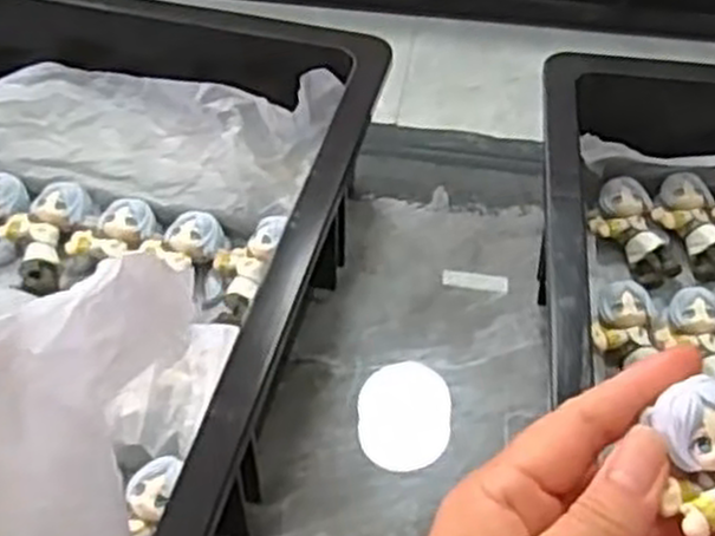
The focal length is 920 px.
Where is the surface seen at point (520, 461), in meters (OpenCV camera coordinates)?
(0.046, 0.053, 0.260)

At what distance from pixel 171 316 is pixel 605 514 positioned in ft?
0.542

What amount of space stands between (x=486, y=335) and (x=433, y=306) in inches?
1.27

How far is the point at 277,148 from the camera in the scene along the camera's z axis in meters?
0.483

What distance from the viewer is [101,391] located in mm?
333

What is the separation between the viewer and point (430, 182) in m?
0.530

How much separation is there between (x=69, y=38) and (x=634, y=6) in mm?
358

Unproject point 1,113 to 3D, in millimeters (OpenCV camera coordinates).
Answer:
(-183, -83, 502)

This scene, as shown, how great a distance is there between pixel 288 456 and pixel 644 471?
214mm

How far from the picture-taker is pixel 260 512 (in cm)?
41.5

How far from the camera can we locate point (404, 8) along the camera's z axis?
2.048ft

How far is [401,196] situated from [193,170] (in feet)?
0.379

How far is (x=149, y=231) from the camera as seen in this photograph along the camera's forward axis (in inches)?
18.89

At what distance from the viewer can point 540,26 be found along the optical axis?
620mm

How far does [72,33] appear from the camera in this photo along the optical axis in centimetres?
53.2

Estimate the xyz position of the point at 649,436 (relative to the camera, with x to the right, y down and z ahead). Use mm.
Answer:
(81, 46, 252)

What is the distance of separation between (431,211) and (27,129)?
0.715 ft

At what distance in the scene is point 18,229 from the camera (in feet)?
1.579
